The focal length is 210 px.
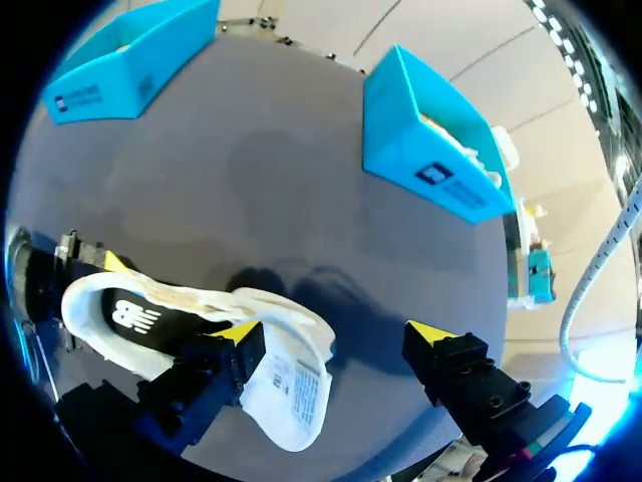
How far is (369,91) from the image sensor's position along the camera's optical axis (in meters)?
0.366

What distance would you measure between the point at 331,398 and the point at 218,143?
39.7 cm

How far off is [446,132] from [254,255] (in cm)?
64.6

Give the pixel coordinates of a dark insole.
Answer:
(135, 321)

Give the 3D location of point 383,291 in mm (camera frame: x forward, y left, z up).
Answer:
(316, -75, -69)

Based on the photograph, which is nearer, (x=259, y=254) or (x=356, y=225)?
(x=259, y=254)

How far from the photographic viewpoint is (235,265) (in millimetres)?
230

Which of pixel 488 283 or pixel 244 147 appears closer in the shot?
pixel 244 147

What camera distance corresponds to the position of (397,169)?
0.323 metres

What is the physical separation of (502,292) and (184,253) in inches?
32.49

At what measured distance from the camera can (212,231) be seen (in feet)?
0.733

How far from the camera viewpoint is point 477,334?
17.00 inches

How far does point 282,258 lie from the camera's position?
257 mm

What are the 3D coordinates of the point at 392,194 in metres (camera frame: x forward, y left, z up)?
(0.361, -0.103, 0.094)

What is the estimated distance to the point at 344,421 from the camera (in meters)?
0.246

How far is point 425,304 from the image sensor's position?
1.160ft

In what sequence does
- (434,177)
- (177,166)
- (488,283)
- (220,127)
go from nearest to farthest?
(177,166)
(220,127)
(434,177)
(488,283)

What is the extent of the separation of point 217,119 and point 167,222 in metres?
0.170
